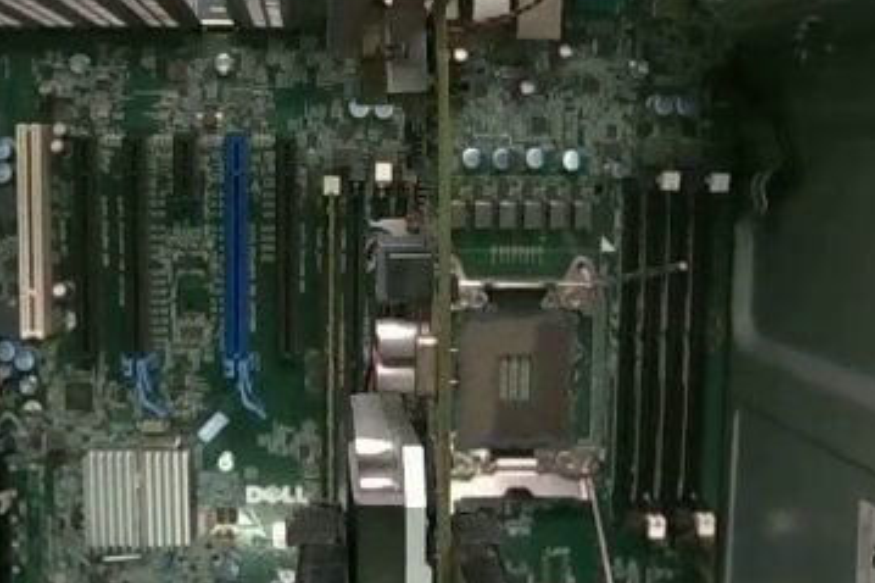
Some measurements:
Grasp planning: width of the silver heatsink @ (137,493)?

My estimate is 4.4 centimetres.

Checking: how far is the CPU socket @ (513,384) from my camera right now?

40.0 centimetres, roughly.

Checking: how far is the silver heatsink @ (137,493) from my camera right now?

Roughly 39.6 centimetres.

